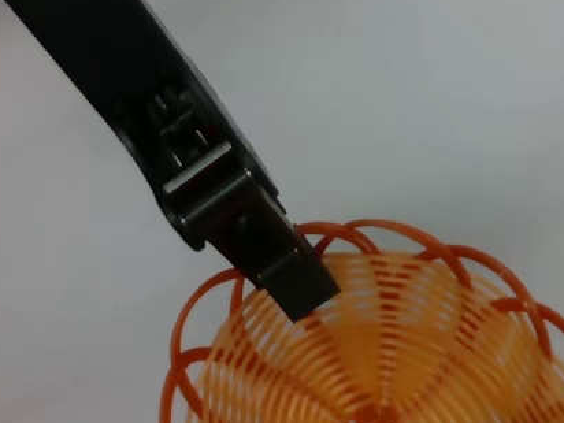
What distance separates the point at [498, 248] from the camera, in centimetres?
Approximately 44.5 cm.
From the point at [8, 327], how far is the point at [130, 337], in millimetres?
Approximately 67 mm.
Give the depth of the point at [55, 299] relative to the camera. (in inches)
Approximately 17.6 in.
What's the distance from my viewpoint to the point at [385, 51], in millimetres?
Approximately 532 mm.
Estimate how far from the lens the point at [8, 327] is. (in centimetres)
Approximately 44.0 cm.
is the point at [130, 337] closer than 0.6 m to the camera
Yes.
